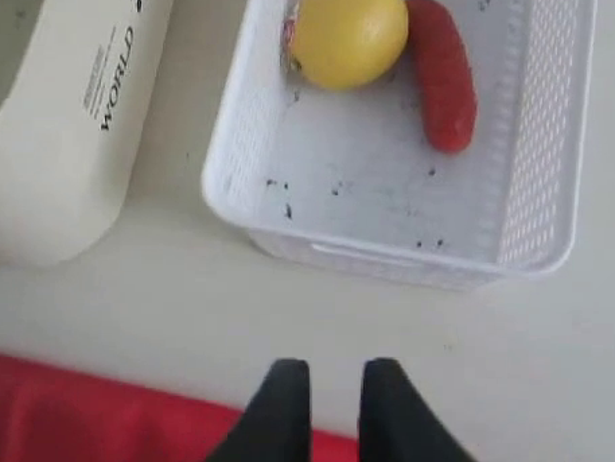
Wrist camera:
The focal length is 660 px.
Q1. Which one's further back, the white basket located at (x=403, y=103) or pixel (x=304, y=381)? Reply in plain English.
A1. The white basket located at (x=403, y=103), it's more distant.

